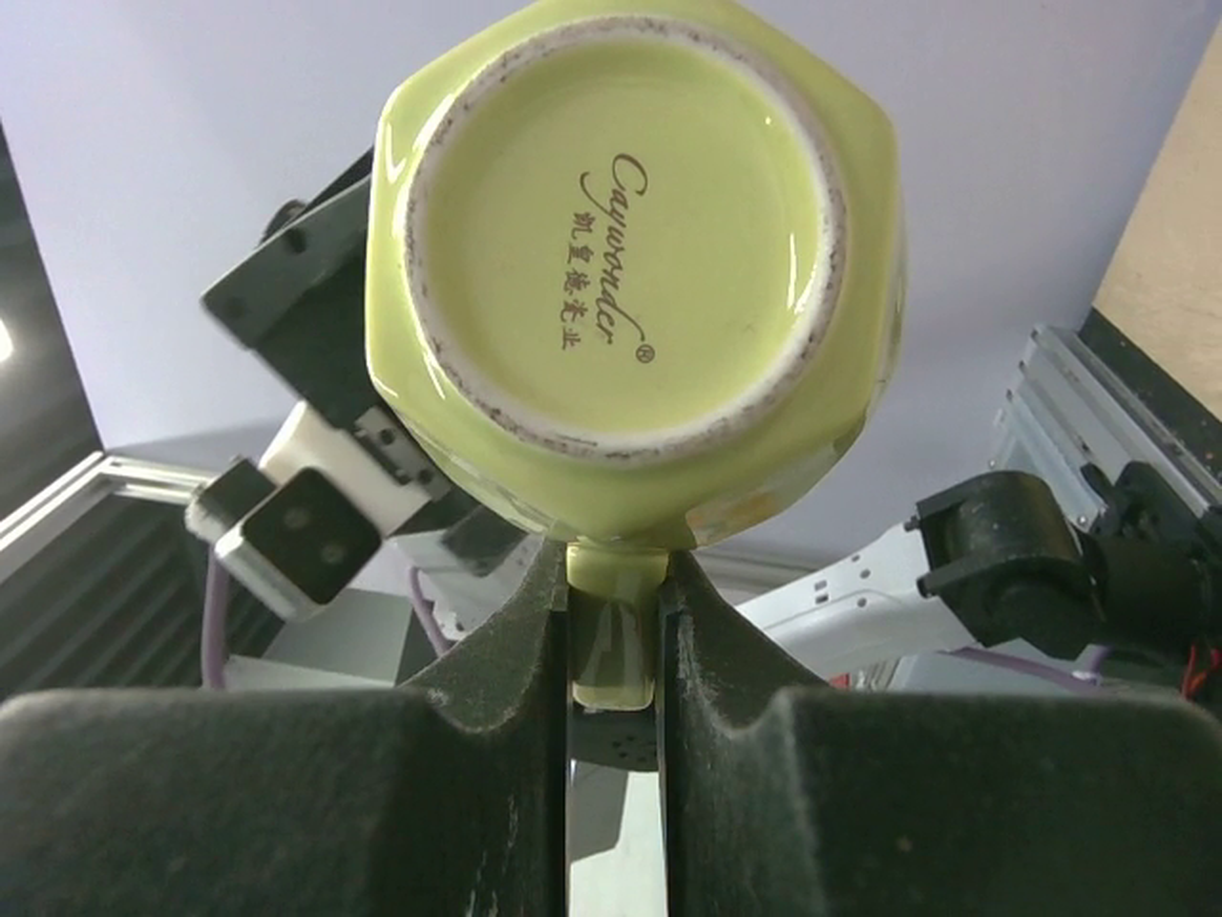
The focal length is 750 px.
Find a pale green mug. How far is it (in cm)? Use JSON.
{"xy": [634, 285], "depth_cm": 8.7}
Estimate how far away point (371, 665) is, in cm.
327.5
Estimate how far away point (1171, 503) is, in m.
0.438
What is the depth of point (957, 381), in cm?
66.7
